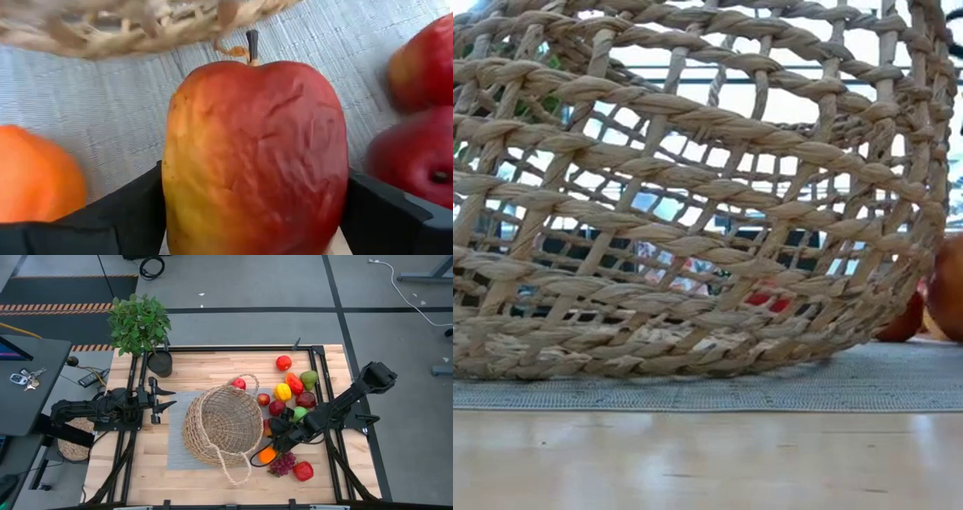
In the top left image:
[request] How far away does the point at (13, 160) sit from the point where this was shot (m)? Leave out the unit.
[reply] 0.096
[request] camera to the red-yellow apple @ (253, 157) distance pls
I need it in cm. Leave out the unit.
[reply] 7.0
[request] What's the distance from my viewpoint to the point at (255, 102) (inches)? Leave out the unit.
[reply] 2.8
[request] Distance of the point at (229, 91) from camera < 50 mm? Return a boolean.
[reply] false
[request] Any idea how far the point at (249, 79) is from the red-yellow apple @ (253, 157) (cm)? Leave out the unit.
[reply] 2.4
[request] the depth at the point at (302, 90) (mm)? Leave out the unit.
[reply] 76
